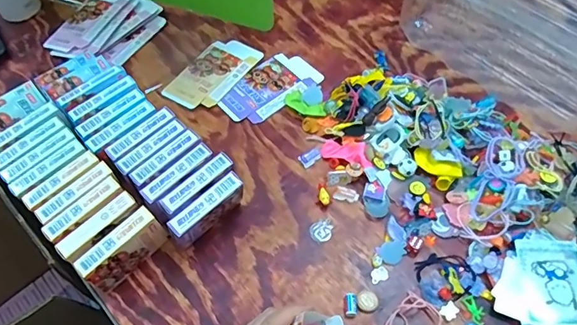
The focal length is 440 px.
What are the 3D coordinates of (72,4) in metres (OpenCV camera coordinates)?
(-0.370, -0.270, 0.754)

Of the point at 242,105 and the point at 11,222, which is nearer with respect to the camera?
the point at 242,105

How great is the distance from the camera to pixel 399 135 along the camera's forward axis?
57.1cm

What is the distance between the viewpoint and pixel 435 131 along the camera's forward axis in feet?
1.86

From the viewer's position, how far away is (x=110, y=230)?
1.523 ft

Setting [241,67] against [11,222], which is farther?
[11,222]

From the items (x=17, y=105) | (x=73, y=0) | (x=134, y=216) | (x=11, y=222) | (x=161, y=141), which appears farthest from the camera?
(x=11, y=222)

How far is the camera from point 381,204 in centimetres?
53.8

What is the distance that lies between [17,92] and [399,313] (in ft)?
1.90

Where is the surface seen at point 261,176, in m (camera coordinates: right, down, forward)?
(-0.035, 0.018, 0.567)

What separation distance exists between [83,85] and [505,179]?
541 mm

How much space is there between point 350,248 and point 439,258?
3.96 inches

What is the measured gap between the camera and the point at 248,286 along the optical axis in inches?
19.50

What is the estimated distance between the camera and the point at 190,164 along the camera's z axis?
506 mm

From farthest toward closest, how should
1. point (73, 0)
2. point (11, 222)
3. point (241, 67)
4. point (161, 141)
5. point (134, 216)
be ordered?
point (11, 222), point (73, 0), point (241, 67), point (161, 141), point (134, 216)

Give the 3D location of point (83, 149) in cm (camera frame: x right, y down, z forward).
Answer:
(-24.7, -1.5, 52.4)

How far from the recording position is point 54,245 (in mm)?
454

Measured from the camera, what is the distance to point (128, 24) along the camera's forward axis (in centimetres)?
71.1

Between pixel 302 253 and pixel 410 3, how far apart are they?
423 millimetres

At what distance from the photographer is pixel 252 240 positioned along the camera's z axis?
524 millimetres

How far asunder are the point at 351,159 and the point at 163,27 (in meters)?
0.39

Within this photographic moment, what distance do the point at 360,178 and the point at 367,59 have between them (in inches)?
8.56

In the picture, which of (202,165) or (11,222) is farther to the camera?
(11,222)
